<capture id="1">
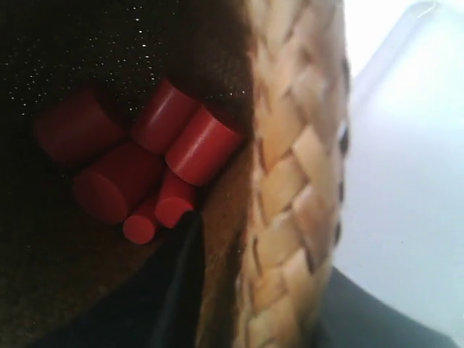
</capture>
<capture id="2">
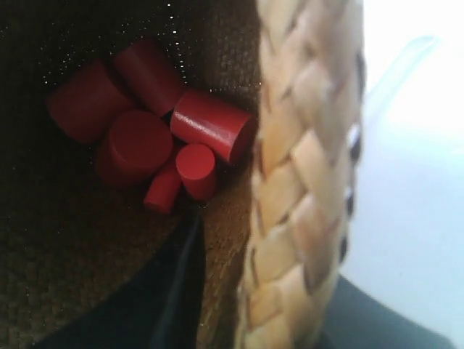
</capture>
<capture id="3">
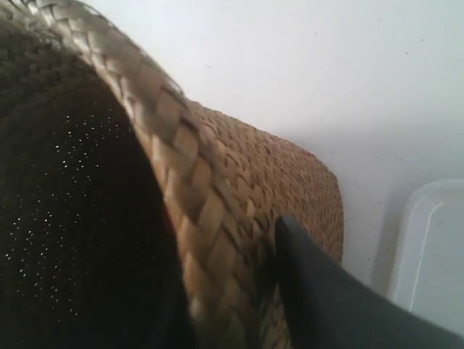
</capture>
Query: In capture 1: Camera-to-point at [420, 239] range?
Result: approx. 294mm
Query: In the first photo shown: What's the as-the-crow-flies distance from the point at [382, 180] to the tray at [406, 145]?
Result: approx. 37mm
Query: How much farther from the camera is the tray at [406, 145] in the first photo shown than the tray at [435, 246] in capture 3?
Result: 66mm
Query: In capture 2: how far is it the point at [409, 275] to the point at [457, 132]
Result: approx. 133mm
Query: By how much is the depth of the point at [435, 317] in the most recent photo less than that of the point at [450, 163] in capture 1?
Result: 64mm
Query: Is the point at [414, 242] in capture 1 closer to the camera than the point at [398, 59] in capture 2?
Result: yes
